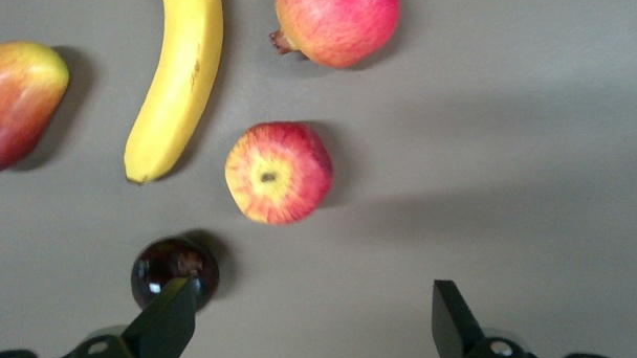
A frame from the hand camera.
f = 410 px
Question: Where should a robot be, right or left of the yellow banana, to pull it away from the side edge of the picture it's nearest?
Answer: right

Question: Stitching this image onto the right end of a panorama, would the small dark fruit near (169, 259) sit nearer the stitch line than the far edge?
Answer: yes

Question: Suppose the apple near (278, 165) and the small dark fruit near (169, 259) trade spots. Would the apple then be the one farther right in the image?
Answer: no

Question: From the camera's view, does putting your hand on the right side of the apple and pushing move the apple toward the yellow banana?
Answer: yes

